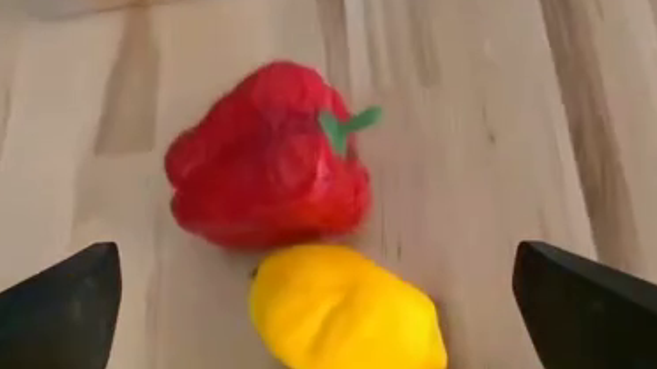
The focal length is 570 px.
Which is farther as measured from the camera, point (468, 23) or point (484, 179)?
point (468, 23)

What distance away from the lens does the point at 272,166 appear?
19.4cm

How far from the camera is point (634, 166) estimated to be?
0.239 m

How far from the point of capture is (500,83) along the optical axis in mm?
258

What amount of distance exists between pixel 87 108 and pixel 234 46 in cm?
8.0

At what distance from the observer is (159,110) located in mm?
272

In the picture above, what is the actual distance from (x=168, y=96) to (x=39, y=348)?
0.215 m

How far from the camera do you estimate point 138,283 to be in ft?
0.800

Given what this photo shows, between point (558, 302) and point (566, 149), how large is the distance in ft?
0.531

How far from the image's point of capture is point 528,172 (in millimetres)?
243

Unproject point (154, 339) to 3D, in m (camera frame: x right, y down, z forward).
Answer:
(-0.073, 0.065, 0.235)

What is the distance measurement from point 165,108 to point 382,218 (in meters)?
0.117

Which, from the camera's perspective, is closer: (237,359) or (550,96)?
(237,359)

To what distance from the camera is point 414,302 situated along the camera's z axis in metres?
0.194

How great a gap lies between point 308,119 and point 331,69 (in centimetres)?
7.4

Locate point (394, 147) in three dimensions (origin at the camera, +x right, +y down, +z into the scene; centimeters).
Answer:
(2.8, -1.6, 25.3)

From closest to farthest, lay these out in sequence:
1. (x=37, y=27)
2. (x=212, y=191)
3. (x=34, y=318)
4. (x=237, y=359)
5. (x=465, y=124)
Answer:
(x=34, y=318) < (x=212, y=191) < (x=237, y=359) < (x=465, y=124) < (x=37, y=27)

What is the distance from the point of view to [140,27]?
0.290 metres

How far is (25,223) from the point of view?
0.259 m

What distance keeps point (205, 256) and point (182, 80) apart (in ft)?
0.297

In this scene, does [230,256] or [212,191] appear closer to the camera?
[212,191]

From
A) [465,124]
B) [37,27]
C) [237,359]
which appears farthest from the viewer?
[37,27]

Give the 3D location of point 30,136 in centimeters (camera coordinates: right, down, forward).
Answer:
(-15.0, -2.4, 27.4)
